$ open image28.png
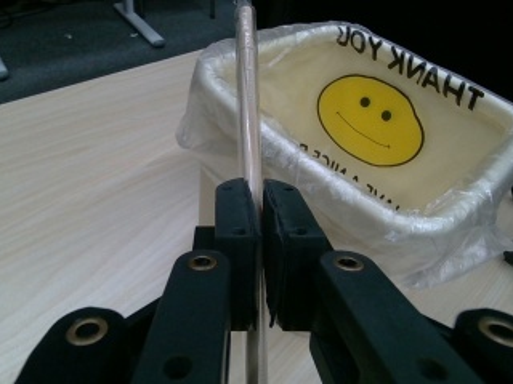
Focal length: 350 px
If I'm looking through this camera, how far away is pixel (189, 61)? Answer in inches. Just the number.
19.3
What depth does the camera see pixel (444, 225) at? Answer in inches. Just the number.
6.0
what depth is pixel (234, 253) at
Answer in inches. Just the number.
3.1
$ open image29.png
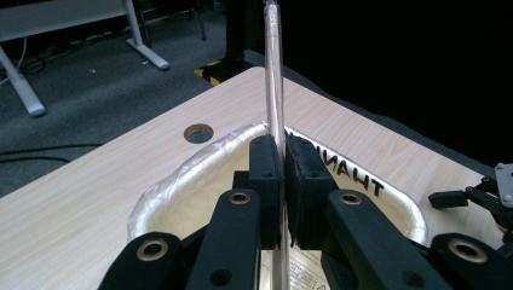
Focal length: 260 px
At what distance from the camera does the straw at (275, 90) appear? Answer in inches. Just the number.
5.1
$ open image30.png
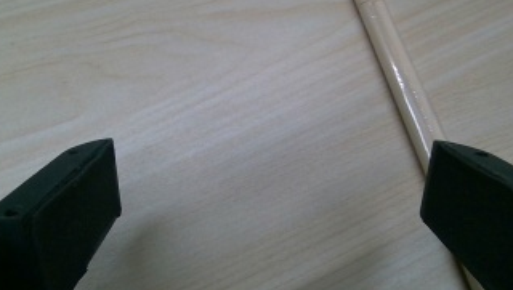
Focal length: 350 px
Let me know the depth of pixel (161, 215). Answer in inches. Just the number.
4.4
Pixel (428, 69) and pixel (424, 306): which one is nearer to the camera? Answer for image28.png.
pixel (428, 69)
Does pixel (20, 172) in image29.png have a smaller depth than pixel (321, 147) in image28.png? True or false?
False.
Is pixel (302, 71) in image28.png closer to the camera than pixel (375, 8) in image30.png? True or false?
False.
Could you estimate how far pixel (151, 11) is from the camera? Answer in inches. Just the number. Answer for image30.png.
5.8
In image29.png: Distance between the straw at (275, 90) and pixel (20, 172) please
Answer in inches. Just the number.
55.5
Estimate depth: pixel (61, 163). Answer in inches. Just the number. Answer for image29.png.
45.1
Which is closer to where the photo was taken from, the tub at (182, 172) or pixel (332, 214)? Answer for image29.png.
pixel (332, 214)
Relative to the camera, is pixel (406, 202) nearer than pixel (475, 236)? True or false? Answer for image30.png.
False.
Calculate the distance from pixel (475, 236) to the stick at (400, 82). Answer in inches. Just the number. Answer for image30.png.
2.9
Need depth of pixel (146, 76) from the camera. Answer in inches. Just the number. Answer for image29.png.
65.5
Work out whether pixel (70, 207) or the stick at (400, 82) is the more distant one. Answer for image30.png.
stick at (400, 82)
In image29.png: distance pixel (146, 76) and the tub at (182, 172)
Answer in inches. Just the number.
65.6
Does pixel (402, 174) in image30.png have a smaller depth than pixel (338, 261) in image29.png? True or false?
False.
